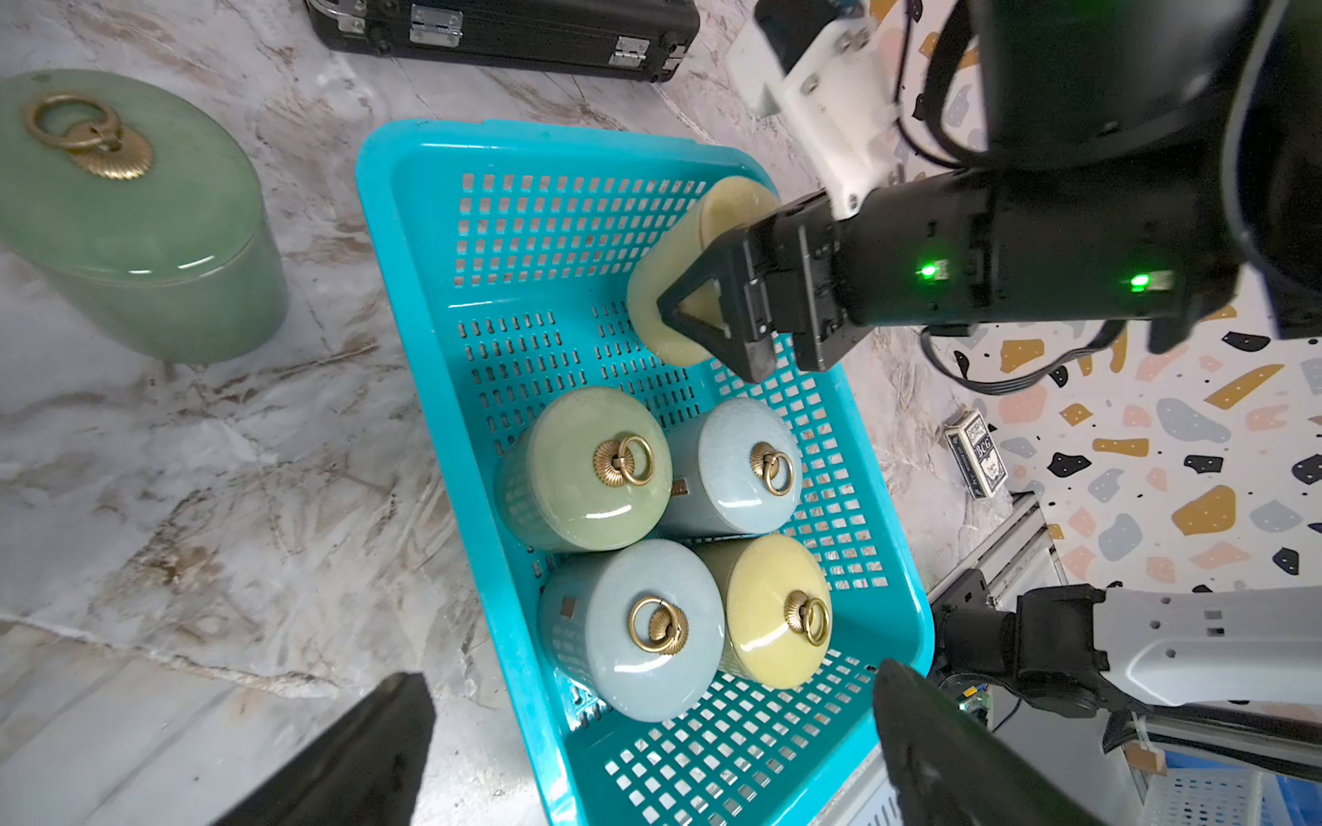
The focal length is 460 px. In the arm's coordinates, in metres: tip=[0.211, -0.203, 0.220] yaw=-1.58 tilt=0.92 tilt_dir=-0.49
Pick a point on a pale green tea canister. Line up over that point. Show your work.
Pale green tea canister: pixel (131, 191)
Spot straight below the gripper: (518, 643)
Offset right in the image ≈ -0.144 m
Offset up in the image ≈ 0.145 m
Image right, in the arm's axes = (cos(yaw), sin(yaw)) = (cos(-1.58), sin(-1.58)) = (-0.009, -1.000)
Image up, in the arm's axes = (-sin(yaw), cos(yaw)) = (1.000, -0.009)
Move = offset right * image right + offset up * image up = -0.144 * (-0.009, -1.000) + 0.145 * (1.000, -0.009) = (0.146, 0.143) m
Goal = tip + move = (0.211, -0.203) + (0.146, 0.143) = (0.357, -0.060) m
Distance to move = sqrt(0.146^2 + 0.143^2) = 0.204 m
Lined up before moving (within 0.02 m)? 0.204 >= 0.02, so no
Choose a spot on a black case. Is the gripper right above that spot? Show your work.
Black case: pixel (617, 38)
Spot straight below the gripper: (518, 643)
Offset right in the image ≈ 0.058 m
Offset up in the image ≈ 0.416 m
Image right, in the arm's axes = (cos(yaw), sin(yaw)) = (cos(-1.58), sin(-1.58)) = (-0.009, -1.000)
Image up, in the arm's axes = (-sin(yaw), cos(yaw)) = (1.000, -0.009)
Move = offset right * image right + offset up * image up = 0.058 * (-0.009, -1.000) + 0.416 * (1.000, -0.009) = (0.415, -0.062) m
Goal = tip + move = (0.211, -0.203) + (0.415, -0.062) = (0.626, -0.265) m
Distance to move = sqrt(0.415^2 + (-0.062)^2) = 0.420 m
Lined up (within 0.02 m)? 0.420 >= 0.02, so no
